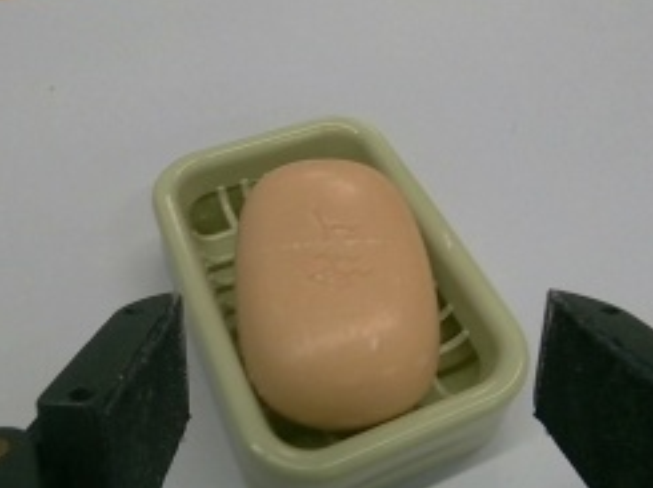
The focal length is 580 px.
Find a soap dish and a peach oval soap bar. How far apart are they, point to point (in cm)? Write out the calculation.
Soap dish: at (315, 470), depth ≈ 14.0 cm
Peach oval soap bar: at (334, 286), depth ≈ 15.5 cm
Offset across the image ≈ 4.5 cm
Depth offset = 15.5 − 14.0 = 1.5 cm
Straight-line distance = √(offset across the image² + depth offset²) = √(4.5² + 1.5²) = 4.7 cm
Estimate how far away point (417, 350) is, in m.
0.151
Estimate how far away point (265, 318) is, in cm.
15.4
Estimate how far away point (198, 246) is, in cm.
19.2
